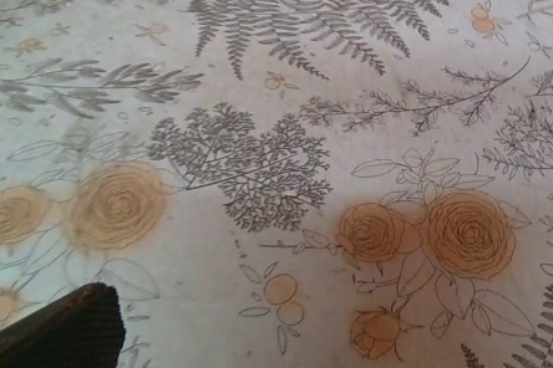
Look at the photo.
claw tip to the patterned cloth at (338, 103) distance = 14.9 cm
